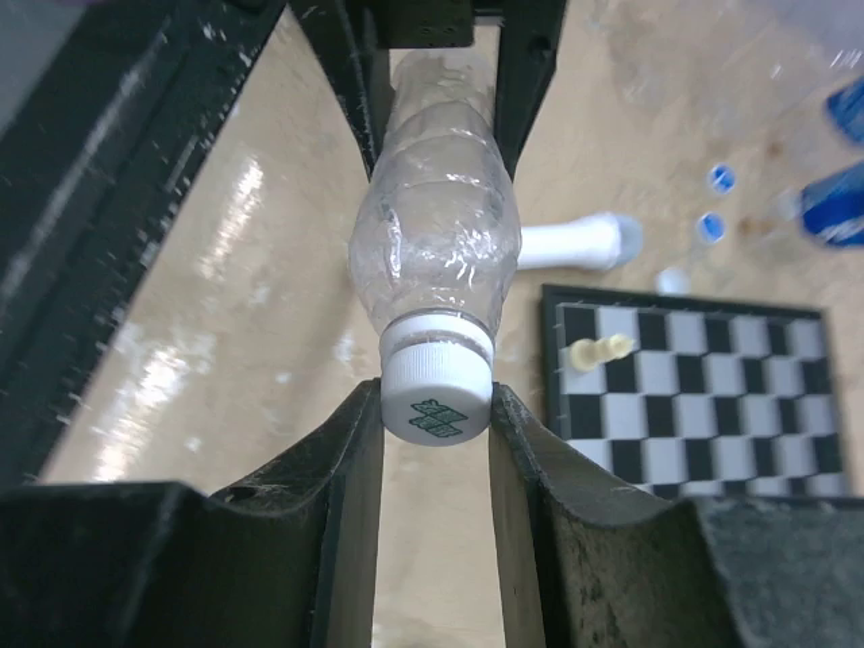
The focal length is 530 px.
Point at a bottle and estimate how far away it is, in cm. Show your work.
Pixel: (434, 253)
Edge pixels: (353, 231), (516, 260)
Size in pixels = √((516 - 353)² + (260 - 231)²) = 166 px
Actual size ≈ 5.3 cm
Distance = focal length × actual size / size in pixels = 530 × 5.3 / 166 = 16.9 cm
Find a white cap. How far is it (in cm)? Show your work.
Pixel: (436, 357)
Edge pixels: (436, 315), (436, 444)
Size in pixels = 444 - 315 = 129 px
Actual size ≈ 3.5 cm
Distance = focal length × actual size / size in pixels = 530 × 3.5 / 129 = 14.4 cm
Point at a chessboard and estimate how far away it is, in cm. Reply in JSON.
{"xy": [718, 405], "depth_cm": 45.3}
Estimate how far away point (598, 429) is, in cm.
41.3
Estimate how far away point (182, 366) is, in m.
0.350
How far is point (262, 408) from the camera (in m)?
0.361
